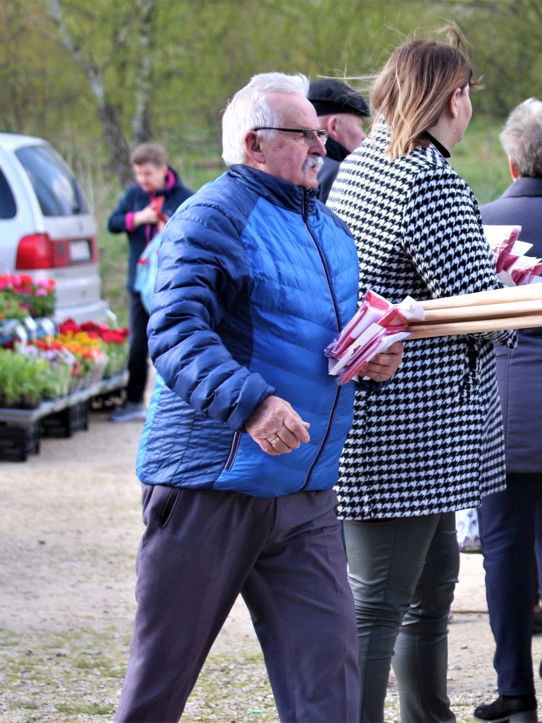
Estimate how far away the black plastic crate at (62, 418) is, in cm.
1768.7
